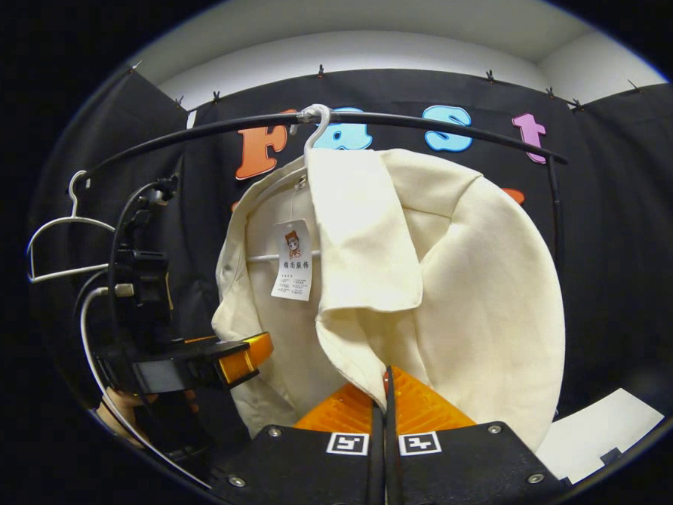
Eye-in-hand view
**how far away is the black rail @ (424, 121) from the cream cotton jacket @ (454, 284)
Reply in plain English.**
The cream cotton jacket @ (454, 284) and the black rail @ (424, 121) sit about 25.0 centimetres from each other.

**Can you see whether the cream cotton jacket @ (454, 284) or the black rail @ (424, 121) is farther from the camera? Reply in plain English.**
Of the pair the cream cotton jacket @ (454, 284) and the black rail @ (424, 121), the one farther out is the black rail.

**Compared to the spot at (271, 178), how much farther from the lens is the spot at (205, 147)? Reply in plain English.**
Behind the spot at (271, 178), at a greater camera distance, sits the spot at (205, 147), by 65.3 centimetres.

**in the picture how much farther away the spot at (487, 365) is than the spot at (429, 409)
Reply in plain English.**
Relative to the spot at (429, 409), the spot at (487, 365) is further back by 4.7 centimetres.

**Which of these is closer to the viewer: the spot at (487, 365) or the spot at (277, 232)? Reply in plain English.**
Measured from the camera, the closer of the spot at (487, 365) and the spot at (277, 232) is the spot at (487, 365).

